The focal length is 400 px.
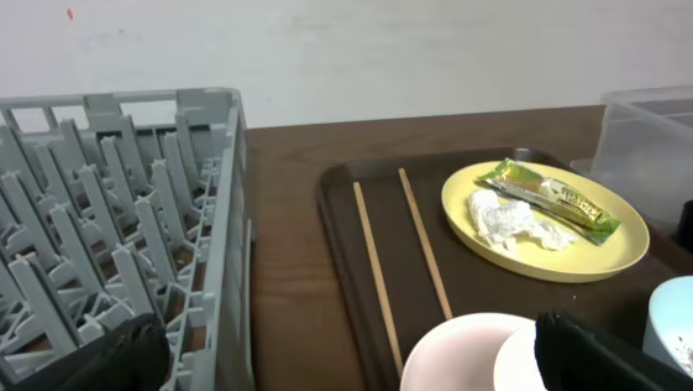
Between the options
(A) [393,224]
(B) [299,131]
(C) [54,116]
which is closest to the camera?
(A) [393,224]

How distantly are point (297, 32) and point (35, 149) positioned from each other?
337 millimetres

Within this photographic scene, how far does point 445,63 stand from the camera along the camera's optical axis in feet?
1.985

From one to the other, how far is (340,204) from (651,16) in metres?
0.597

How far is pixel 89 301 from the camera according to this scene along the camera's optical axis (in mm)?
307

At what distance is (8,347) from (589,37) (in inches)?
30.83

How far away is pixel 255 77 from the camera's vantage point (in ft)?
1.873

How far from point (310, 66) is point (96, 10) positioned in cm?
27.7

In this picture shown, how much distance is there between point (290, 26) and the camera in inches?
21.38

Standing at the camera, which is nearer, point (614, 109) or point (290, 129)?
point (614, 109)

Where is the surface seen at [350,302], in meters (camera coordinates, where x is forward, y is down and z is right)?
(0.311, 0.083, 0.003)

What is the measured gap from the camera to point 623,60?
2.134 ft

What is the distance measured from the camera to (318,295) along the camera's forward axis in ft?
1.047

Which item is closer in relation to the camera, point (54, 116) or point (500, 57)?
point (54, 116)

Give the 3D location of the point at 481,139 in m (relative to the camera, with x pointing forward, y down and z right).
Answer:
(0.566, -0.079, 0.190)

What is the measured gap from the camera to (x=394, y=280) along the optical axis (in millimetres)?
333

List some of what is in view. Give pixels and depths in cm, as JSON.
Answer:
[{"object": "white bowl", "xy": [467, 365], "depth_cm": 23.6}]

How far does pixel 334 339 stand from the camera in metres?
0.284
